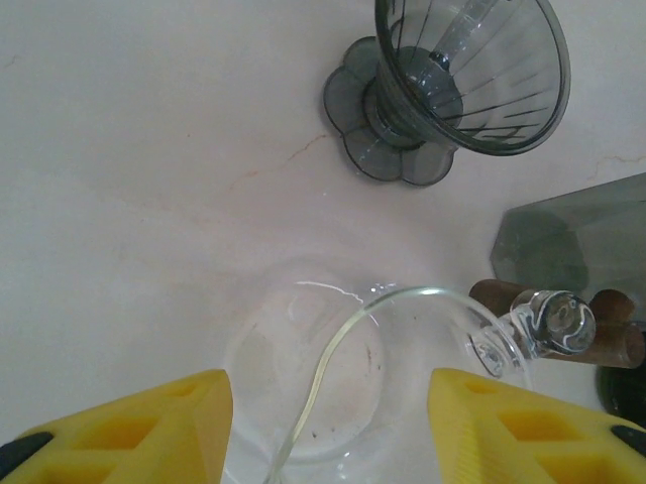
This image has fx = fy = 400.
Prompt: Is the brown handle at 616,345 the wrong answer to 'which is more to the right in this image, the brown handle at 616,345 or the grey dripper at 459,76?'
[A] no
[B] yes
Response: [A] no

Prompt: To increase the gap between the grey dripper at 459,76 and the brown handle at 616,345 by moving only the grey dripper at 459,76, do I sweep it right or left in the image?
[A] left
[B] right
Response: [A] left

